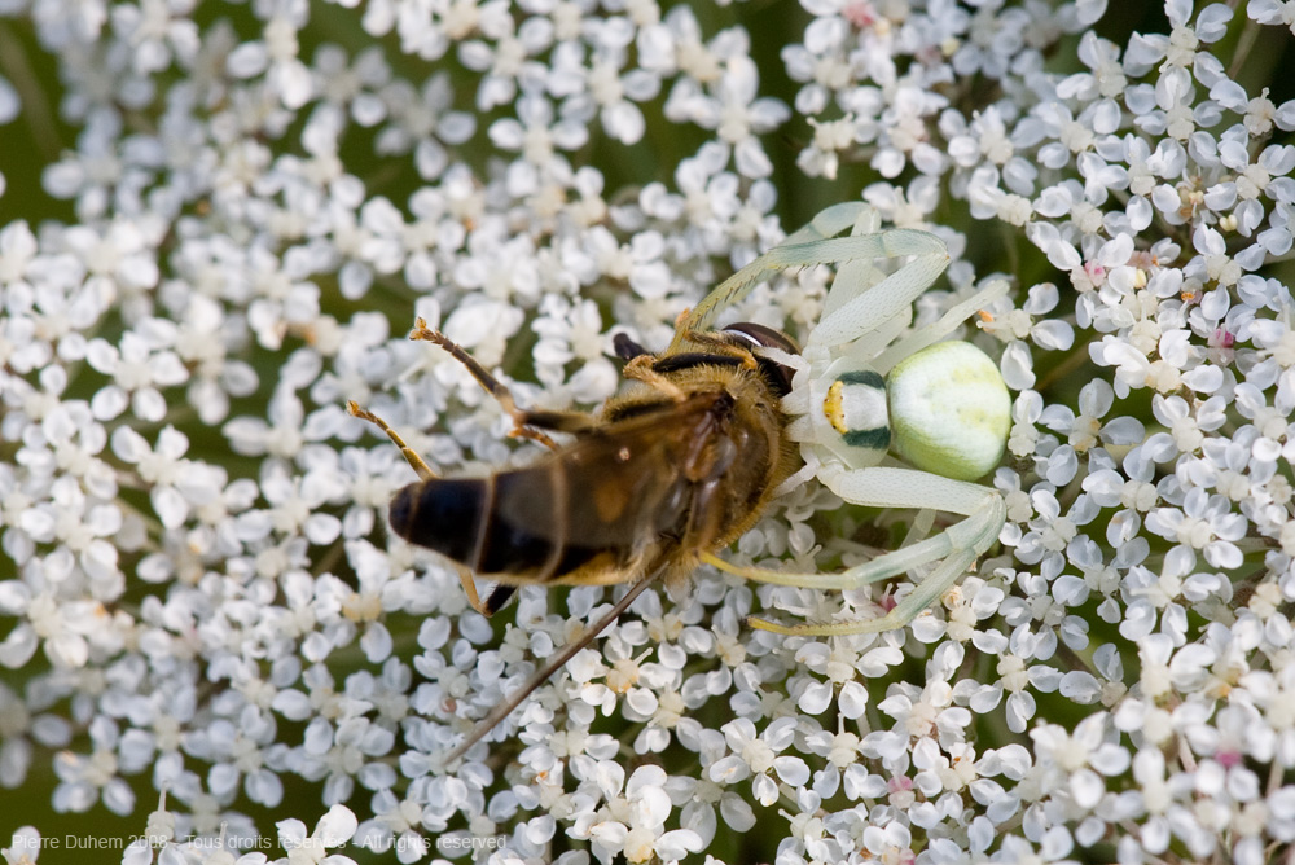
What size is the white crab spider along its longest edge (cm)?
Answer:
About 1.3 cm
